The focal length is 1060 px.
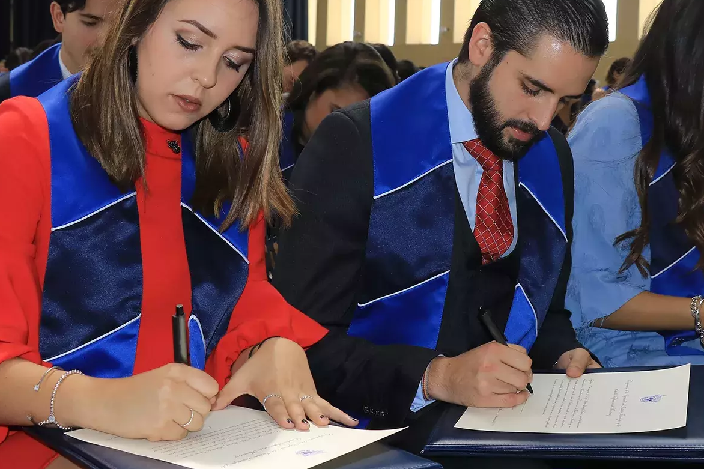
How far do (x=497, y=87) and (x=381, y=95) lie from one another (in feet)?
0.65

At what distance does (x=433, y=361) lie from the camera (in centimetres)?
155

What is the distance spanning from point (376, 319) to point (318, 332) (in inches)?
6.5

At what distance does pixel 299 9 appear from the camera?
58.4 feet

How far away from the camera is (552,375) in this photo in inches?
62.8

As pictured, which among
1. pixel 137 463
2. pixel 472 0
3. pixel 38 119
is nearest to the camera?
pixel 137 463

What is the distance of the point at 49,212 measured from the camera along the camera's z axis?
4.46ft

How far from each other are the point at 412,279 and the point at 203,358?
354 mm

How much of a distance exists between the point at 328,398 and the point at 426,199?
342 mm

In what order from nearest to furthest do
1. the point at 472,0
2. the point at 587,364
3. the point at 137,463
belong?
1. the point at 137,463
2. the point at 587,364
3. the point at 472,0

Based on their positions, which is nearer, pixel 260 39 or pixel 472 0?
pixel 260 39

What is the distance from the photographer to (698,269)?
198cm

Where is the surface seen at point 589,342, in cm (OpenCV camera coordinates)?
(44, 20, 194)

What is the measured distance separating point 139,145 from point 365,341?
0.46m

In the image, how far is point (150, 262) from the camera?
1463mm

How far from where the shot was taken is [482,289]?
1717mm

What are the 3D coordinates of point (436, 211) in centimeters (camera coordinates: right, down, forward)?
(13, -4, 167)

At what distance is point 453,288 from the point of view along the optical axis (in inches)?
66.4

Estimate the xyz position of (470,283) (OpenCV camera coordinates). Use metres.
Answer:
(0.19, 0.08, 1.70)

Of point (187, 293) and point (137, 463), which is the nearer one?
point (137, 463)

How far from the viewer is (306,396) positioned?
1338mm

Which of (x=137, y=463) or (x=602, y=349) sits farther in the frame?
(x=602, y=349)

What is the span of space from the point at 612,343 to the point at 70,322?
100 cm
